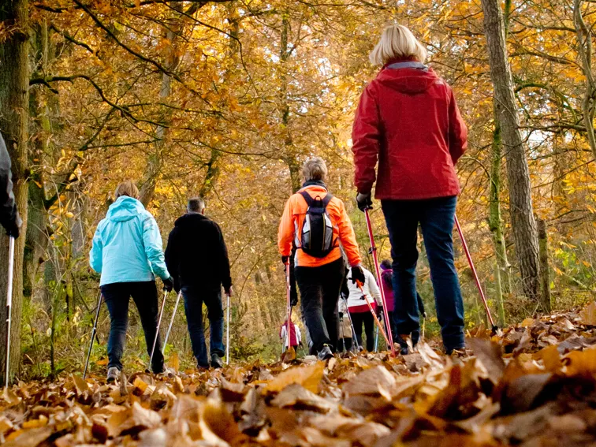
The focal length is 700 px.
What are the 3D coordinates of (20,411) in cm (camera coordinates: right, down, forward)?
(-113, 77, 280)

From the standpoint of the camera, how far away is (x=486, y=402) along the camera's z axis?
1644 mm

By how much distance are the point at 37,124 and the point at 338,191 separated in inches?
580

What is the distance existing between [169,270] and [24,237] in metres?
1.78

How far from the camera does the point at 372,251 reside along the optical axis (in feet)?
19.1

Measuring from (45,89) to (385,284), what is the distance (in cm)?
616

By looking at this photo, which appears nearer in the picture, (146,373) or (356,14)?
(146,373)

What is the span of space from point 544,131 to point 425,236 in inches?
325

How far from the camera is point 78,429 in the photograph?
2.05 metres

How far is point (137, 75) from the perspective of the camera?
13921 mm

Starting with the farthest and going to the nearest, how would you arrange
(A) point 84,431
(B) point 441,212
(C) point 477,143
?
(C) point 477,143, (B) point 441,212, (A) point 84,431

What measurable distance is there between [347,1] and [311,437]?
10.5 meters

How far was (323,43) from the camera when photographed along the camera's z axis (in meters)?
21.2

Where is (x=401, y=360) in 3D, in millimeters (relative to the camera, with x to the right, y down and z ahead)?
(556, 742, 3902)

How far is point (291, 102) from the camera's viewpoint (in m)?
17.9

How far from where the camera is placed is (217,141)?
10.2m

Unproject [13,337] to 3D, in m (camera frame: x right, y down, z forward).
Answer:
(-3.07, 1.23, 7.39)

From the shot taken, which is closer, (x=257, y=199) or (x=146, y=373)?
(x=146, y=373)

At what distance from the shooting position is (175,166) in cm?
1646

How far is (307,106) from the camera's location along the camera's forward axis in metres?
18.5

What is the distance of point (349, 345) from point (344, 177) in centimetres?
1099

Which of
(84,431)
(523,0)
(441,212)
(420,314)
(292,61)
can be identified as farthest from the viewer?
(292,61)
